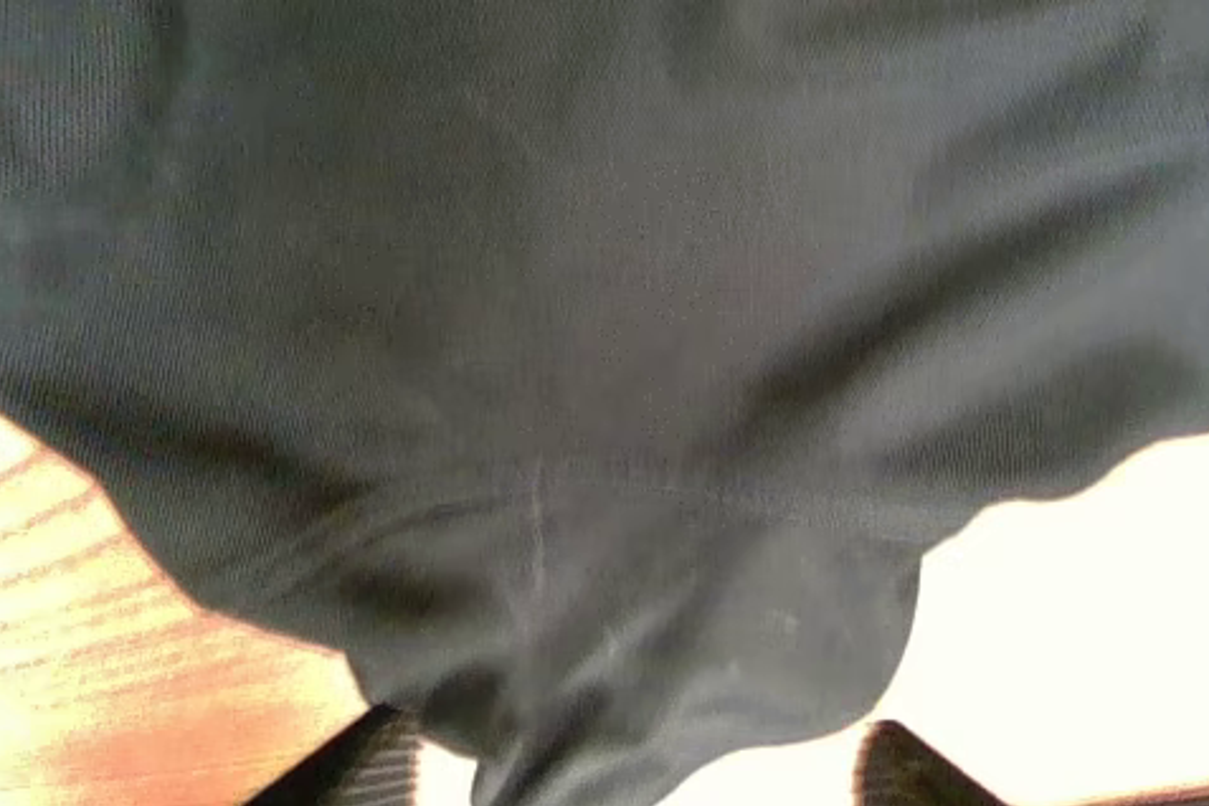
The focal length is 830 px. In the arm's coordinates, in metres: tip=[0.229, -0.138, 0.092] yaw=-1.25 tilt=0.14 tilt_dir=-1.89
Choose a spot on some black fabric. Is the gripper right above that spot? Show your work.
Black fabric: pixel (541, 318)
Going straight down, the gripper lands at: (586, 374)
Offset right in the image: about -0.009 m
Offset up in the image: about 0.014 m
Image right, in the arm's axes = (cos(yaw), sin(yaw)) = (cos(-1.25), sin(-1.25)) = (0.315, -0.949)
Image up, in the arm's axes = (-sin(yaw), cos(yaw)) = (0.949, 0.315)
Move = offset right * image right + offset up * image up = -0.009 * (0.315, -0.949) + 0.014 * (0.949, 0.315) = (0.010, 0.013) m
Target = tip + move = (0.229, -0.138) + (0.010, 0.013) = (0.239, -0.125) m
Distance to move = sqrt(0.010^2 + 0.013^2) = 0.016 m
Lined up (within 0.02 m)? 0.016 < 0.02, so yes
